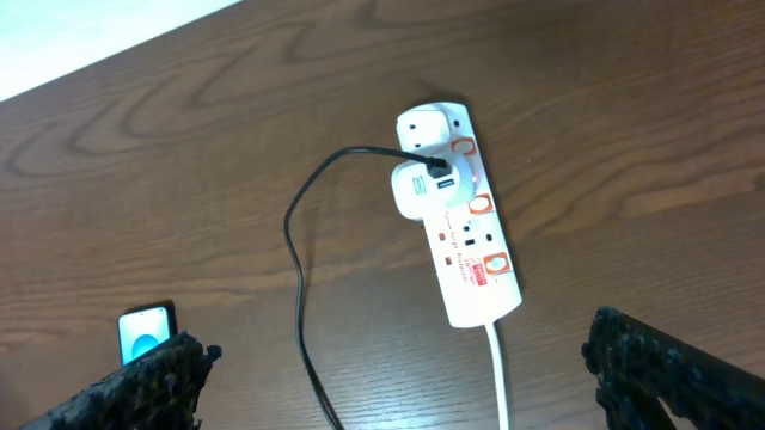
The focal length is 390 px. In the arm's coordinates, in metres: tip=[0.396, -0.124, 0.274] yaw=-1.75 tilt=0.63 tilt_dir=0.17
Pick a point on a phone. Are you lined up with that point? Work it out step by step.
Phone: pixel (147, 326)
Where the gripper would land, going straight down: (451, 299)
Gap right in the picture ≈ -0.348 m
Gap up in the picture ≈ -0.040 m
Picture right, in the arm's axes = (cos(yaw), sin(yaw)) = (cos(-1.75), sin(-1.75)) = (-0.178, -0.984)
Picture up, in the arm's axes = (-sin(yaw), cos(yaw)) = (0.984, -0.178)
Move = gap right × picture right + gap up × picture up = -0.348 × (-0.178, -0.984) + (-0.040) × (0.984, -0.178) = (0.023, 0.350) m
Target = tip + move = (0.396, -0.124) + (0.023, 0.350) = (0.419, 0.226) m
Length of the move = √(0.023² + 0.350²) = 0.351 m
Lined up (within 0.02 m)? 0.351 ≥ 0.02, so no
